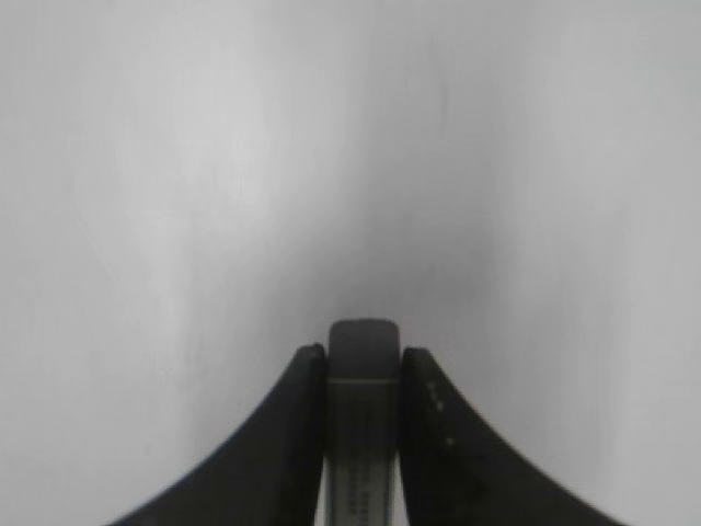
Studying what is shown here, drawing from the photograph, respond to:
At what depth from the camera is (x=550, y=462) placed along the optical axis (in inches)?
8.40

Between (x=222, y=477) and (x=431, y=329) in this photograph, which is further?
(x=431, y=329)

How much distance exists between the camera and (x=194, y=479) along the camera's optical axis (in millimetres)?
71

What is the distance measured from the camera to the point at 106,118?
0.588 ft

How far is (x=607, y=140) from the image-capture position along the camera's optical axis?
194 millimetres

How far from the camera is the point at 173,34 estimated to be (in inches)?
6.94

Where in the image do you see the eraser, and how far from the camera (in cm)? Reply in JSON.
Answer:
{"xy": [364, 422], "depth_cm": 11.5}

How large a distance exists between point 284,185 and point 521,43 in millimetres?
95

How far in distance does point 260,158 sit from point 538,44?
103 millimetres

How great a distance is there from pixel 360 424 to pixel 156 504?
5.6cm

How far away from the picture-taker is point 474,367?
0.672 ft

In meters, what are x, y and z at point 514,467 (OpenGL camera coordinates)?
(0.022, -0.031, -0.074)

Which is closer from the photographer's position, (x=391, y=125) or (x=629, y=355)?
(x=391, y=125)

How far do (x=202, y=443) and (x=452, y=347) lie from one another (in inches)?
3.92

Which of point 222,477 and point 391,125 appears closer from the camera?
point 222,477

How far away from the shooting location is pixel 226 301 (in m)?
0.193

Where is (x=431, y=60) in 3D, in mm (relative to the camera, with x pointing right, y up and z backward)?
(27, 62, -184)

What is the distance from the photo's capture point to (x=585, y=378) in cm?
20.9
